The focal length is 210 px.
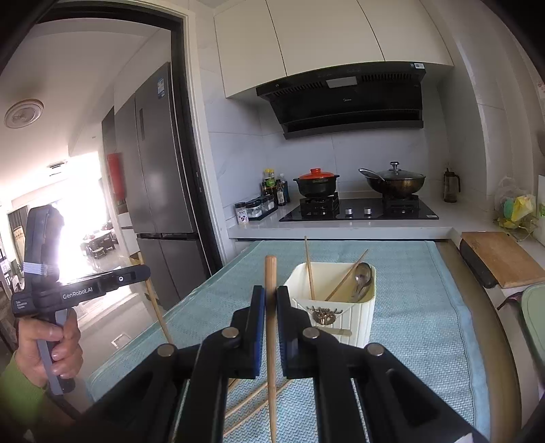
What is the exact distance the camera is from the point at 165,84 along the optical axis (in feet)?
2.729

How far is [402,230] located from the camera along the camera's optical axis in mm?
673

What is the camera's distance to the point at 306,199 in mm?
1092

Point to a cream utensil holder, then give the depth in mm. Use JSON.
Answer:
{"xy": [344, 306], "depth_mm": 290}

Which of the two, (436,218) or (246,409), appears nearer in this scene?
(246,409)

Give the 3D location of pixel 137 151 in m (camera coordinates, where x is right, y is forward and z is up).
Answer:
(-0.891, 1.134, 0.569)

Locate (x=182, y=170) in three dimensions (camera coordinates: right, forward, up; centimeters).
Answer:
(-44.3, 97.3, 33.6)

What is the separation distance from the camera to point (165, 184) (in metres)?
1.082

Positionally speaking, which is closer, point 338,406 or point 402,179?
point 338,406

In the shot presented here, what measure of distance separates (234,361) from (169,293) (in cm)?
172.3

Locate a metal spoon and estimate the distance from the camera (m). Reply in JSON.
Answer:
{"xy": [361, 277], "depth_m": 0.373}

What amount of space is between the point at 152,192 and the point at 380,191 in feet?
4.302

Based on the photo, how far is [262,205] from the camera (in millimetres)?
1161

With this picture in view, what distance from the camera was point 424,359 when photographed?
0.805 ft

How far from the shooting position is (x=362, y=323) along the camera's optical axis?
289 mm

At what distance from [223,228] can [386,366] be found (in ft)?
3.331

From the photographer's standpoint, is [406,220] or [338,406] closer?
[338,406]

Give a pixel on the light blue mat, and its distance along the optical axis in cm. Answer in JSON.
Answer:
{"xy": [425, 306], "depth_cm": 36.2}

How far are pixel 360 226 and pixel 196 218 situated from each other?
2.568 feet

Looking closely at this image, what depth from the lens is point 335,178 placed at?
102.6 cm
